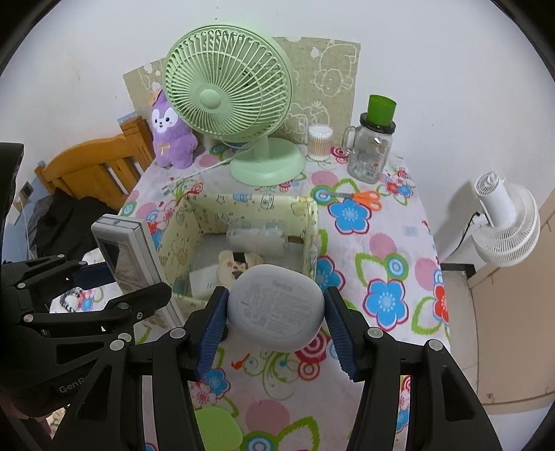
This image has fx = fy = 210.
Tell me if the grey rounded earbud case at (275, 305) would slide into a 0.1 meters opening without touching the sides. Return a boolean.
True

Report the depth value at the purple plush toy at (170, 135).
0.420 meters

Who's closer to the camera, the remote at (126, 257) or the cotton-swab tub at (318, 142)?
The remote

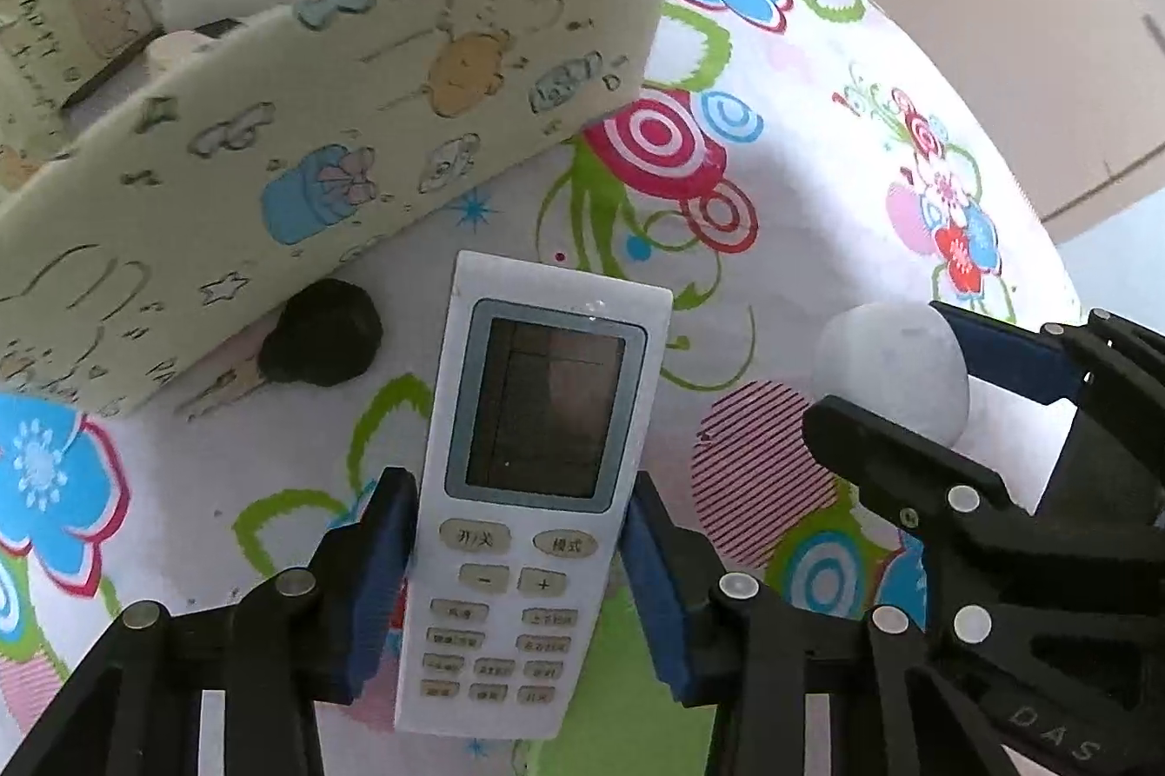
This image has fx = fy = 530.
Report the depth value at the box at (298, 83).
0.078 meters

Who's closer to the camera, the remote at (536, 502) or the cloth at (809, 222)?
The remote

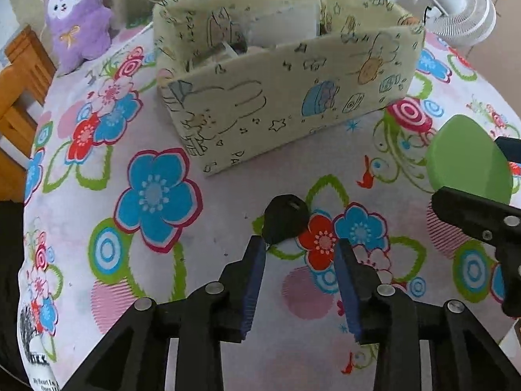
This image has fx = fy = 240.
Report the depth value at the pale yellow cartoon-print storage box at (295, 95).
0.146 meters

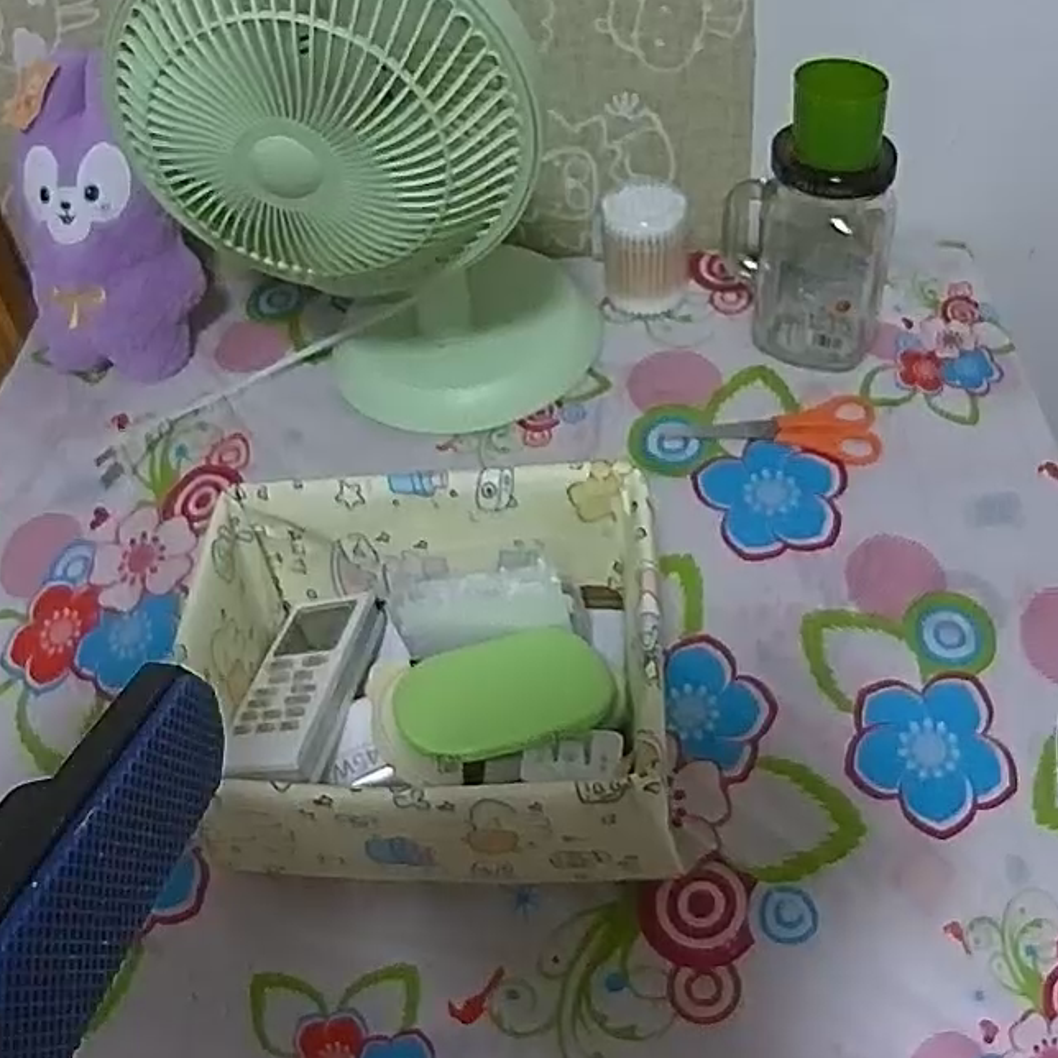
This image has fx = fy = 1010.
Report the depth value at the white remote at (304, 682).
0.408 meters

